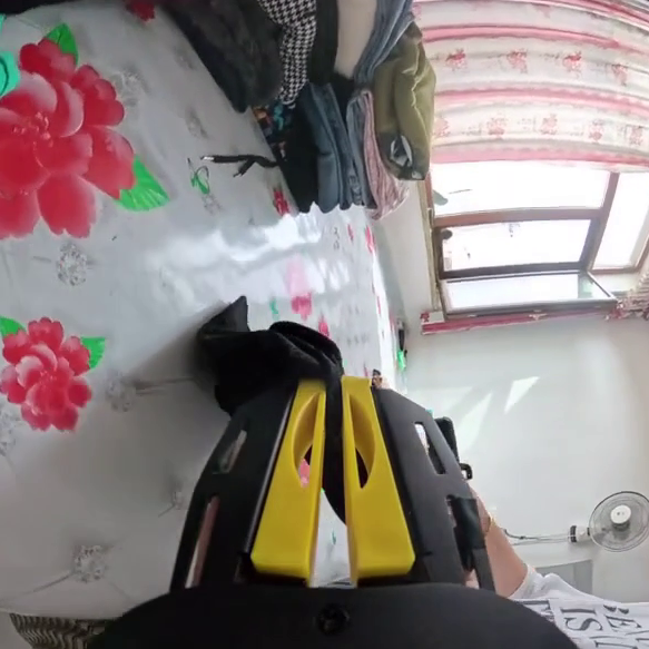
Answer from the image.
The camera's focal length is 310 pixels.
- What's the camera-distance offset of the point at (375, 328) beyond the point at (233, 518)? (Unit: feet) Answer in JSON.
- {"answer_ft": 4.7}
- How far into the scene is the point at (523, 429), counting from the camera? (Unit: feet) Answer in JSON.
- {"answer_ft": 6.3}
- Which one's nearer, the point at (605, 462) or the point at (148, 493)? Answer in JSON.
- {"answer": "point at (148, 493)"}
